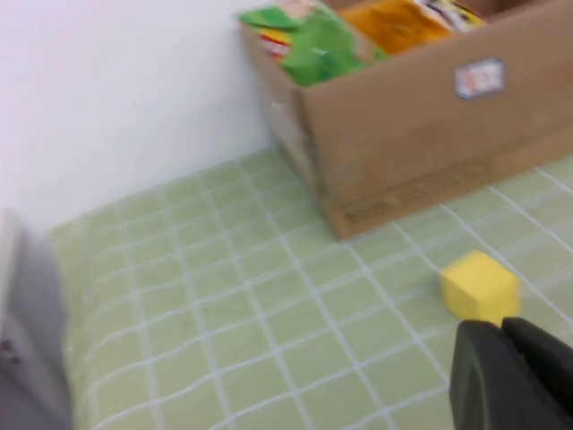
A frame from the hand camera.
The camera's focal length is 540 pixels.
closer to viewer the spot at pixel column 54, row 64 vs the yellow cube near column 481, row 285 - the yellow cube near column 481, row 285
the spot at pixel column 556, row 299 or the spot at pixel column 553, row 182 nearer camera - the spot at pixel column 556, row 299
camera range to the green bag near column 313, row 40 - 17.8 inches
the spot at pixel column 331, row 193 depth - 17.7 inches
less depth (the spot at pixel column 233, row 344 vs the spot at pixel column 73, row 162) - the spot at pixel column 233, row 344
